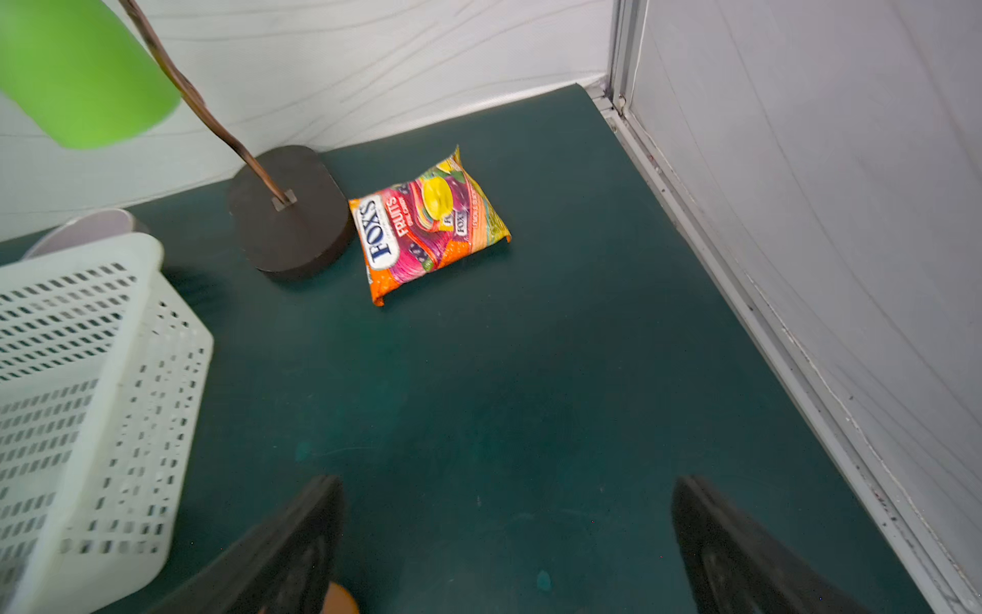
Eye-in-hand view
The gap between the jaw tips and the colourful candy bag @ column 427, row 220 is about 30.9 cm.
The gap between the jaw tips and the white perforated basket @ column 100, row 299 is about 43.6 cm.
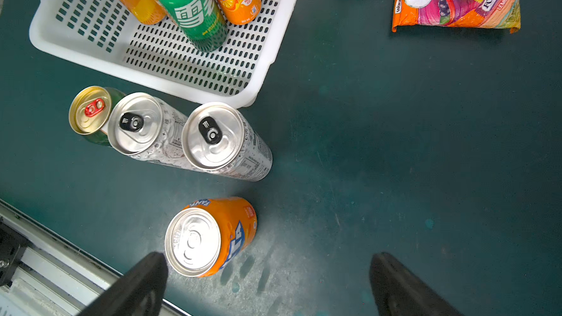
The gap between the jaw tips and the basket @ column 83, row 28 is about 43.9 cm.
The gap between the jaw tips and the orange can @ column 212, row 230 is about 10.8 cm.
